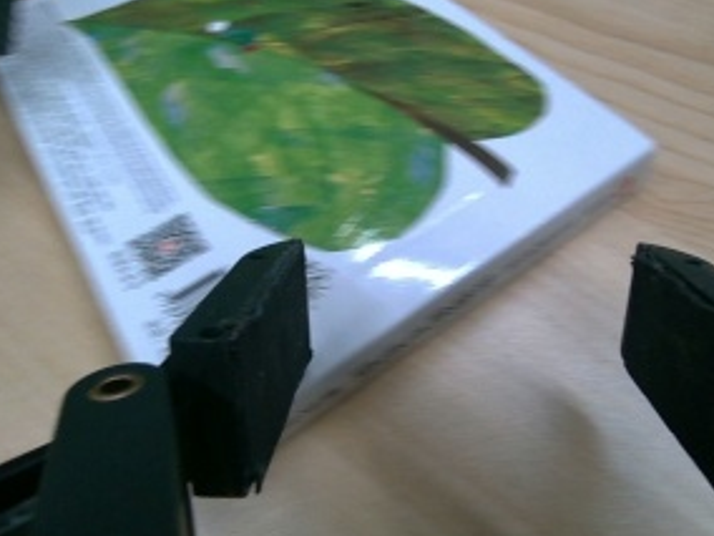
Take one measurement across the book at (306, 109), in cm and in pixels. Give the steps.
True span ≈ 13.0 cm
Endpoints: (84, 267), (455, 4)
Span in pixels = √((455 − 84)² + (267 − 4)²) = 455 px
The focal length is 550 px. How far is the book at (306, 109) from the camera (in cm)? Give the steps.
Depth = focal length × true span / span in pixels = 550 × 13.0 / 455 = 15.7 cm
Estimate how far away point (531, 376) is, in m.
0.122
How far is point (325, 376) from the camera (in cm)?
9.7
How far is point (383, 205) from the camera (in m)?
0.129
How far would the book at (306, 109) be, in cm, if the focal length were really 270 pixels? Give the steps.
Depth = focal length × true span / span in pixels = 270 × 13.0 / 455 = 7.7 cm
